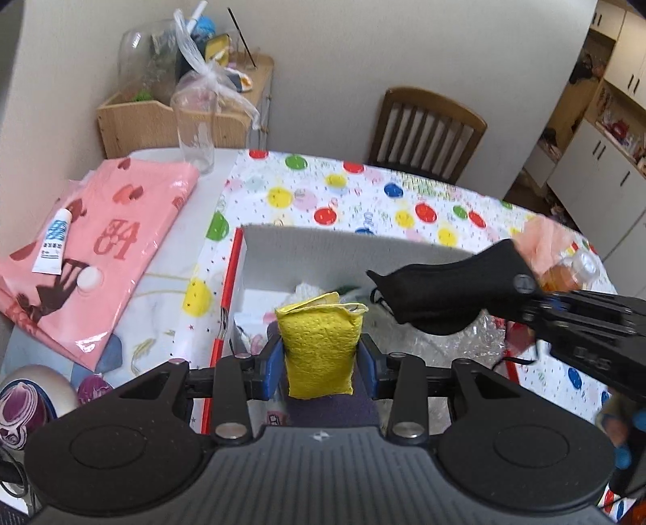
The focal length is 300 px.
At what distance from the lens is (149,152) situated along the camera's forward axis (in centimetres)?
50.7

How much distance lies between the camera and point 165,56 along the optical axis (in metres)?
0.502

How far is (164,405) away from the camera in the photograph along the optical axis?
0.064 metres

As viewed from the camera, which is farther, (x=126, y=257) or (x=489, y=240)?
(x=489, y=240)

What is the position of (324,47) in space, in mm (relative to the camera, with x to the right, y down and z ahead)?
(14, -779, 862)

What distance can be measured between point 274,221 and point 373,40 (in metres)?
0.875

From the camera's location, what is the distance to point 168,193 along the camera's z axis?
0.403 m

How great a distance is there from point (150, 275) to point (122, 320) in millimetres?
73

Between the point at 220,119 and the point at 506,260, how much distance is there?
1.750 feet

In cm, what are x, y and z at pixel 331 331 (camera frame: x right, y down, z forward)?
(0.5, 2.7, 12.7)

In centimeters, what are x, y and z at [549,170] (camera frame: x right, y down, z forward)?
(212.1, -90.6, 208.4)

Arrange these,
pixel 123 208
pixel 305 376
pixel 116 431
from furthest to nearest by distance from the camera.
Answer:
1. pixel 123 208
2. pixel 305 376
3. pixel 116 431

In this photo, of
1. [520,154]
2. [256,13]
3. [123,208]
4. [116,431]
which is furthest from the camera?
[520,154]

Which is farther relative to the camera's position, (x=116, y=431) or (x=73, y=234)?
(x=73, y=234)

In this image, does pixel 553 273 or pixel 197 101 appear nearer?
pixel 553 273

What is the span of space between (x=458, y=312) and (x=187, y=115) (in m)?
0.514

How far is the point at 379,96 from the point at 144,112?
87.7 centimetres

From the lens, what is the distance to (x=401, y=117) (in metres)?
1.068

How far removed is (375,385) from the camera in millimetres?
98

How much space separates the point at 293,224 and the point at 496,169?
1.303 meters

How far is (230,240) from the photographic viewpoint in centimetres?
40.4

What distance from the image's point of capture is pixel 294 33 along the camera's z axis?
81.4 centimetres

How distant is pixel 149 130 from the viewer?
0.492 m
